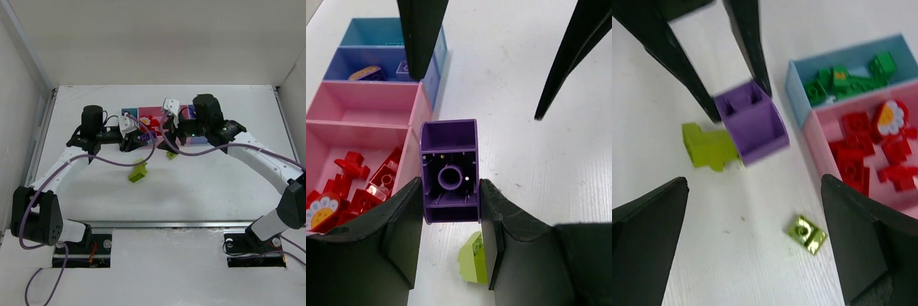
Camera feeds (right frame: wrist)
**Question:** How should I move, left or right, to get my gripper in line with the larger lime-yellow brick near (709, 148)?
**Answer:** left

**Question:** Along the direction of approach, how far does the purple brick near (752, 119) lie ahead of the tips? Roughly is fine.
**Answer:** 32 millimeters

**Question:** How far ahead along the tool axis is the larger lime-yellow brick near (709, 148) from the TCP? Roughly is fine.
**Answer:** 127 millimeters

